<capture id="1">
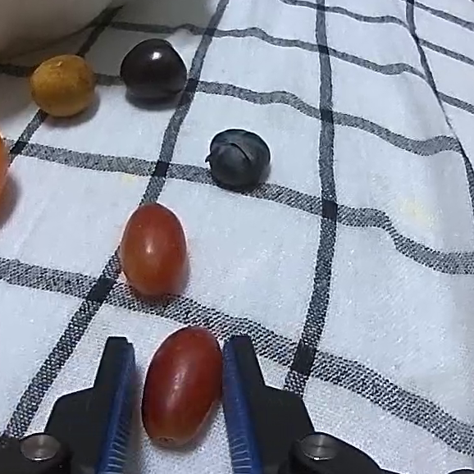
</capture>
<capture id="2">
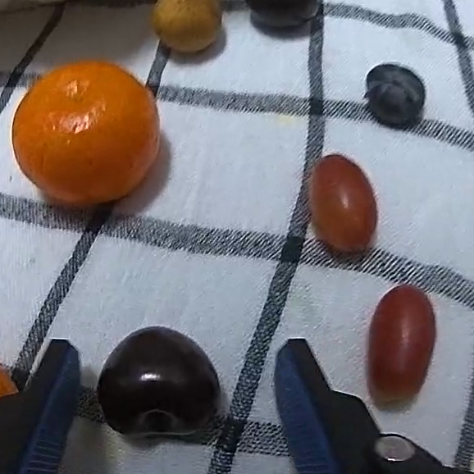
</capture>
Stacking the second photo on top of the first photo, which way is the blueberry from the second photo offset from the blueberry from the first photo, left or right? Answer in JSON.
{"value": "right"}
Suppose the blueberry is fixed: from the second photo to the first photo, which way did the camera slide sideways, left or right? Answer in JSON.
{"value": "right"}
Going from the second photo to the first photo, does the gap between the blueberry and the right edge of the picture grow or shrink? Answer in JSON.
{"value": "grow"}
